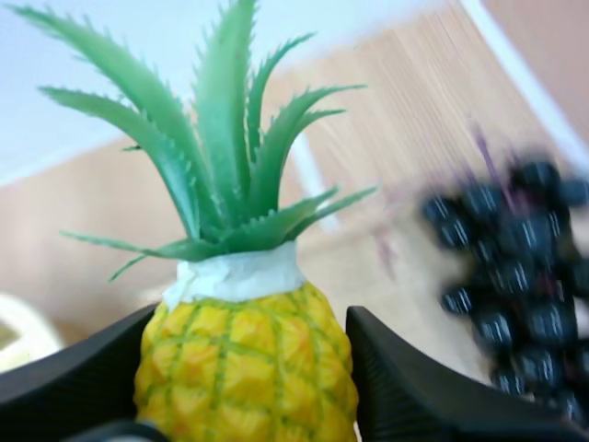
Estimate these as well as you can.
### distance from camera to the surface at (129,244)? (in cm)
29.5 centimeters or so.

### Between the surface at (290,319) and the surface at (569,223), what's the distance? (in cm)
Straight line: 18.3 centimeters.

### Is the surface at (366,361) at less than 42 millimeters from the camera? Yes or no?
No

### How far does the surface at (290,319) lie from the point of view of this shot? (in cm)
That's 9.0 centimeters.

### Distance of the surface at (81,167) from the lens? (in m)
Somewhere near 0.332 meters.

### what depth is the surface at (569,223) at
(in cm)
Around 19.2 centimeters.

